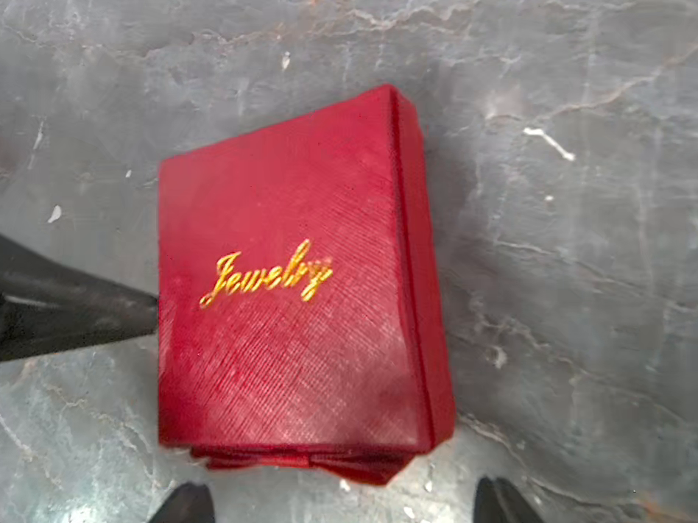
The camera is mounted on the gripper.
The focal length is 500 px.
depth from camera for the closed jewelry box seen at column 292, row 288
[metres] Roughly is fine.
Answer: I'd estimate 0.13 metres.
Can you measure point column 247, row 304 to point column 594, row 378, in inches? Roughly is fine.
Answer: 4 inches or so.
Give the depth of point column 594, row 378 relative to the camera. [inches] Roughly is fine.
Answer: I'd say 5 inches.
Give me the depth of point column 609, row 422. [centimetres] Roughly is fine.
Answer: The camera is 13 centimetres from point column 609, row 422.
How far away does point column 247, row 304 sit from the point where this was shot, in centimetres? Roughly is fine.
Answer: About 14 centimetres.
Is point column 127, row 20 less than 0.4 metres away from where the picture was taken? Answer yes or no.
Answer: yes
